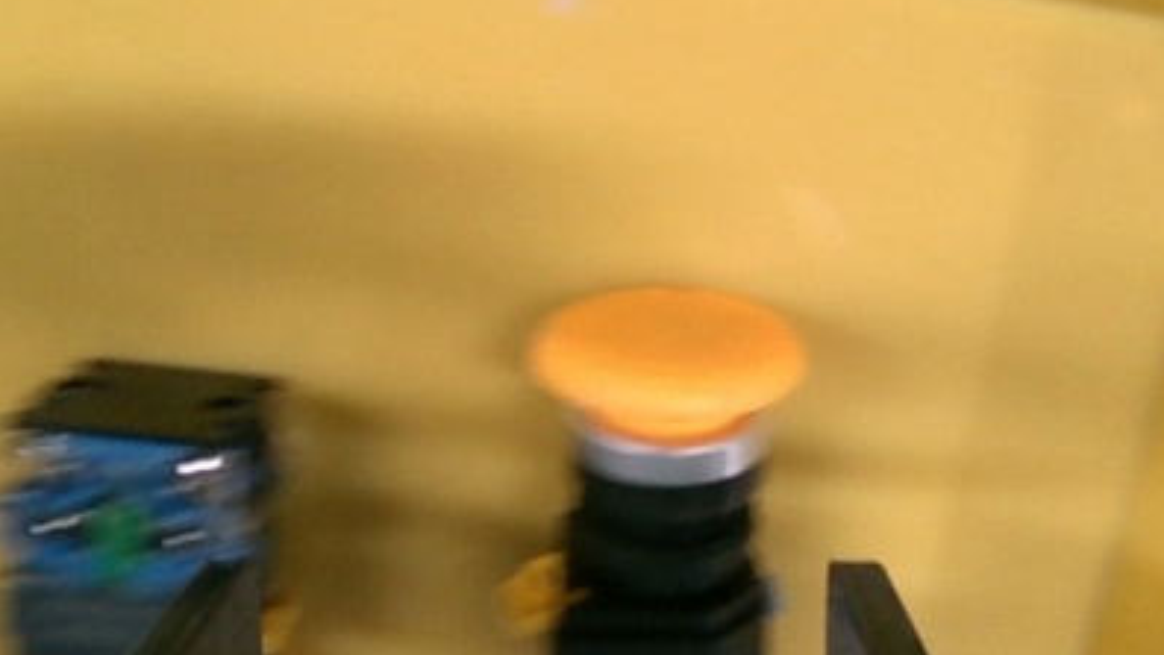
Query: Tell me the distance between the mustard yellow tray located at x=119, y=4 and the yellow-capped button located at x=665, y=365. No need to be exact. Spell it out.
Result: ten centimetres
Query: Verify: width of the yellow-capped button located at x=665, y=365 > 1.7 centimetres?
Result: yes
